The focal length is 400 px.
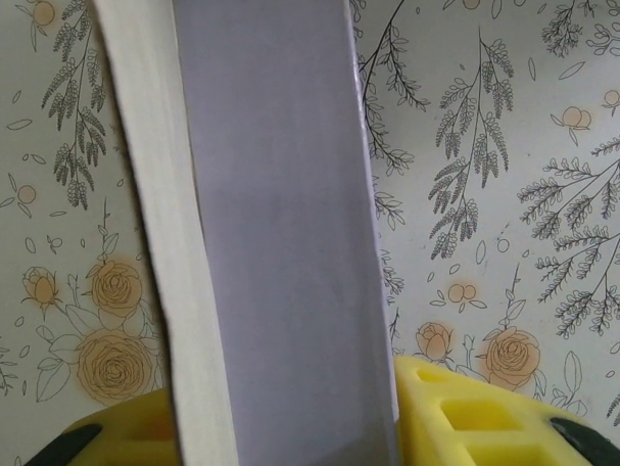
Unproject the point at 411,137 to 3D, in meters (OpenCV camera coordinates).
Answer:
(0.049, -0.046, 0.191)

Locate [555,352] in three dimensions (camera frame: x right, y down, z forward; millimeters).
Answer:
(121, 59, 192)

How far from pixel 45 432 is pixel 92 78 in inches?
7.20

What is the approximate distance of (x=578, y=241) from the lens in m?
0.19

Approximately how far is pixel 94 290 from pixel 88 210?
4.1 centimetres

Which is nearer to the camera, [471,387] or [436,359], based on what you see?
[471,387]

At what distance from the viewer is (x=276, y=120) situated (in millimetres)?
56

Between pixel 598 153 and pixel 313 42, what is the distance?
190 millimetres

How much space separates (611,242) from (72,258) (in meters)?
0.27

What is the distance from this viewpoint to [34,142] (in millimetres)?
200

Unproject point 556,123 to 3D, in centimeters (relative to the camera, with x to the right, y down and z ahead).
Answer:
(11.8, -5.3, 18.7)

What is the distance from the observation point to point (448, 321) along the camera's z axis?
0.636 feet

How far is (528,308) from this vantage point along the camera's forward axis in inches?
7.55

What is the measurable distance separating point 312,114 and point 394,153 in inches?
5.59

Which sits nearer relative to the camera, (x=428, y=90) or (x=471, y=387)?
(x=471, y=387)

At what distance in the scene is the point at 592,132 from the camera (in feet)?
0.61

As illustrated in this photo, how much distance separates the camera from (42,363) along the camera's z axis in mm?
205

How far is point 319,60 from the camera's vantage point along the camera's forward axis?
57mm

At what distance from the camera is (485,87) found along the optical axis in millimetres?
188
